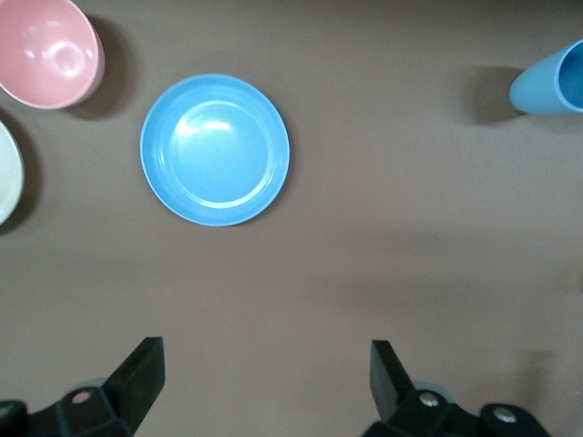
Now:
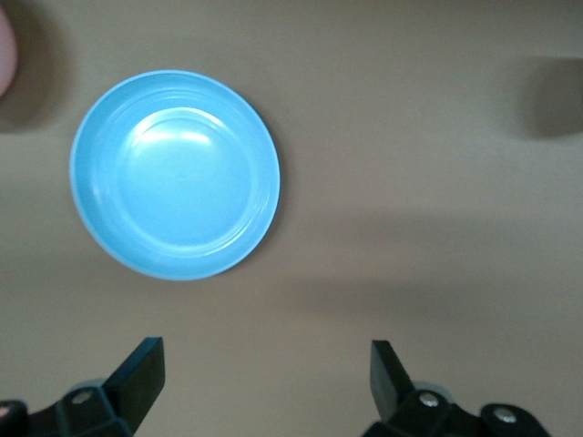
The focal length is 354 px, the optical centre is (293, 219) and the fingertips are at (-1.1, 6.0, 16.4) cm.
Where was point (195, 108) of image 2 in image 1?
[228, 101]
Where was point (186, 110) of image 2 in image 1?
[222, 103]
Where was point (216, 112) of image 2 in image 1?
[243, 104]
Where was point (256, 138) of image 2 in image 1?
[272, 122]
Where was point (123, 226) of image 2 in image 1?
[174, 187]
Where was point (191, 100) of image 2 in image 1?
[226, 95]
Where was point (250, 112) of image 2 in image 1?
[267, 104]
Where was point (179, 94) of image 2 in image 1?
[218, 91]
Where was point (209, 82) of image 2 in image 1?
[239, 82]
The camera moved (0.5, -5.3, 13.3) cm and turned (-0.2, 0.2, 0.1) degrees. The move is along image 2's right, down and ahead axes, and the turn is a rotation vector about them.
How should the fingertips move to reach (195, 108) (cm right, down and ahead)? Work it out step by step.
Match in image 1: (228, 101)
Lens distortion: small
Corrected for the turn = (228, 101) rotated by (0.2, -0.2, -0.1) degrees = (226, 100)
Shift in x = 226 - 195 = 31 px
Pixels from centre = 226 - 293 = -67 px
Depth = (focal length * move right - pixels from centre * move ahead) / shift = (354 * 0.5 - (-67) * 13.3) / 31 = (177 - (-891.1)) / 31 = 1068.1 / 31 = 34.5 cm
Right of the camera ~ -9.7 cm
Down from the camera ~ -10.9 cm
From the fingertips = (right, down, depth) - fingertips = (-9.7, -10.9, 34.5) - (-1.1, 6.0, 16.4) = (-8.6, -16.9, 18.1) cm
Would the fingertips close on that exact spot? no
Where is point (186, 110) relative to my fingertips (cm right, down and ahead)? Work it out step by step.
Match in image 1: (222, 103)
Lens distortion: small
Corrected for the turn = (222, 103) rotated by (0.2, -0.2, -0.1) degrees = (220, 102)
Shift in x = 220 - 186 = 34 px
Pixels from centre = 220 - 293 = -73 px
Depth = (focal length * move right - pixels from centre * move ahead) / shift = (354 * 0.5 - (-73) * 13.3) / 34 = (177 - (-970.9)) / 34 = 1147.9 / 34 = 33.8 cm
Right of the camera = (x - centre x) * depth / focal length = (186 - 293) * 33.8 / 354 = -10.2 cm
Down from the camera = (y - centre y) * depth / focal length = (110 - 219) * 33.8 / 354 = -10.4 cm
From the fingertips = (right, down, depth) - fingertips = (-10.2, -10.4, 33.8) - (-1.1, 6.0, 16.4) = (-9.1, -16.4, 17.4) cm
Would the fingertips close on that exact spot? no
